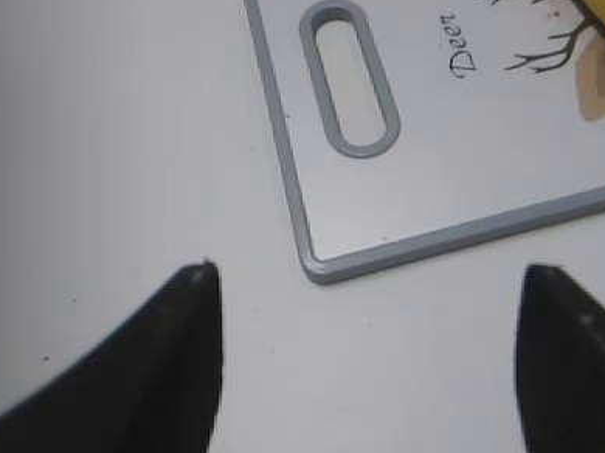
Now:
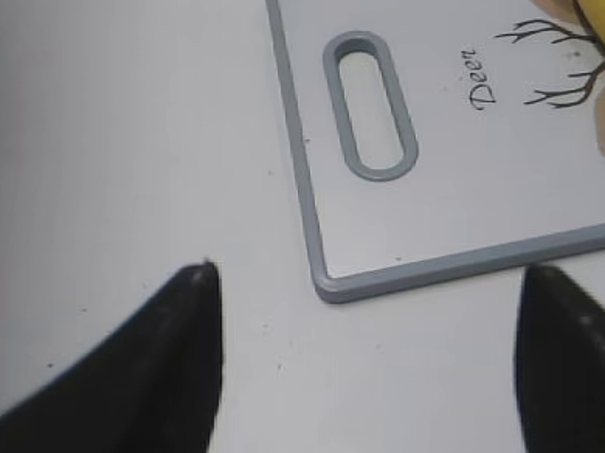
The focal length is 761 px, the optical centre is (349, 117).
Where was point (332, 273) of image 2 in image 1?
[320, 255]
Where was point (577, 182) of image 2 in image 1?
[560, 148]
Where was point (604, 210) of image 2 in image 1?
[587, 176]
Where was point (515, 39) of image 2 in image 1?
[494, 0]
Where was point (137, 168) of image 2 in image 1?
[117, 154]
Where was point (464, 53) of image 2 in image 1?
[443, 18]
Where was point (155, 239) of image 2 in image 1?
[141, 228]
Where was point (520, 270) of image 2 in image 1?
[506, 241]
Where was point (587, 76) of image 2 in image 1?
[567, 37]
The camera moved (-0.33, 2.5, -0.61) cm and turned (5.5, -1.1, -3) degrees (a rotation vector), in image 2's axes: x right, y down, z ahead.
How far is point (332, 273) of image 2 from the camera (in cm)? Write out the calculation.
In image 1: (320, 255)
Lens distortion: small
Corrected for the turn = (320, 255) rotated by (-5.5, 1.1, 3) degrees = (325, 331)
Disparity in y = 331 − 273 = 58 px
Pixels from centre = 331 − 117 = 214 px
Depth = (focal length × move down − pixels from centre × move ahead) / disparity = (761 × 2.5 − 214 × (-0.61)) / 58 = (1902.5 − (-130.54)) / 58 = 2033.04 / 58 = 35.1 cm
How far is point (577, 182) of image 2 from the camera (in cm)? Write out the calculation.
In image 1: (560, 148)
Lens distortion: small
Corrected for the turn = (560, 148) rotated by (-5.5, 1.1, 3) degrees = (574, 234)
Disparity in y = 234 − 182 = 52 px
Pixels from centre = 234 − 117 = 117 px
Depth = (focal length × move down − pixels from centre × move ahead) / disparity = (761 × 2.5 − 117 × (-0.61)) / 52 = (1902.5 − (-71.37)) / 52 = 1973.87 / 52 = 38.0 cm
